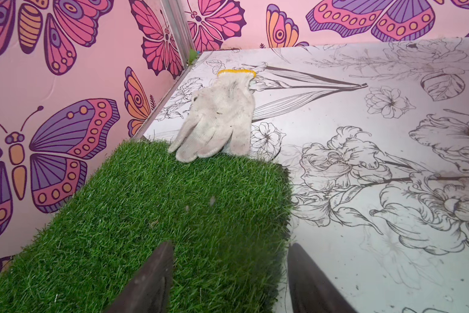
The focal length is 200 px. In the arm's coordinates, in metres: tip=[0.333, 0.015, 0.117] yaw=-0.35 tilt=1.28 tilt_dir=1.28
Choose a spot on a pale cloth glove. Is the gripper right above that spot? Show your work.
Pale cloth glove: pixel (216, 121)
Where the gripper would land: (253, 300)
Offset right in the picture ≈ -0.041 m
Offset up in the picture ≈ 0.216 m
Picture right, in the arm's axes = (cos(yaw), sin(yaw)) = (cos(-0.35), sin(-0.35)) = (0.939, -0.343)
Picture up, in the arm's axes = (-sin(yaw), cos(yaw)) = (0.343, 0.939)
Move = offset right × picture right + offset up × picture up = -0.041 × (0.939, -0.343) + 0.216 × (0.343, 0.939) = (0.036, 0.217) m
New position = tip + move = (0.333, 0.015) + (0.036, 0.217) = (0.369, 0.232) m
Distance to move = √(0.036² + 0.217²) = 0.220 m
Lined up (within 0.02 m)? 0.220 ≥ 0.02, so no
